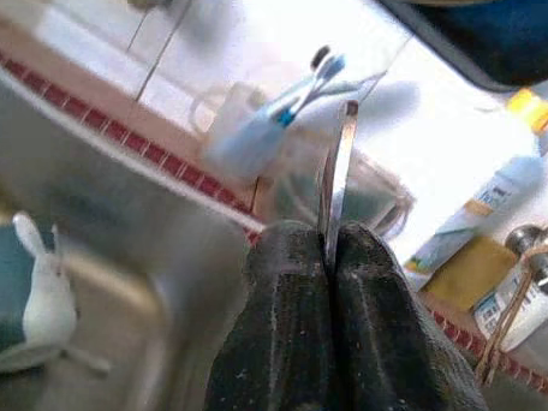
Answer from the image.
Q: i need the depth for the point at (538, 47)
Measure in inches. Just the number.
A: 16.2
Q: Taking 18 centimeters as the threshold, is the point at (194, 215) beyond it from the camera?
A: yes
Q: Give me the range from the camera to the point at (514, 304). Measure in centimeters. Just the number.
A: 52.8
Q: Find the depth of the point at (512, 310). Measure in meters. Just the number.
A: 0.528
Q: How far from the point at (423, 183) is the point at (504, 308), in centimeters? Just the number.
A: 20.2
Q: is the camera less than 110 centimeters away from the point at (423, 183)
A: yes
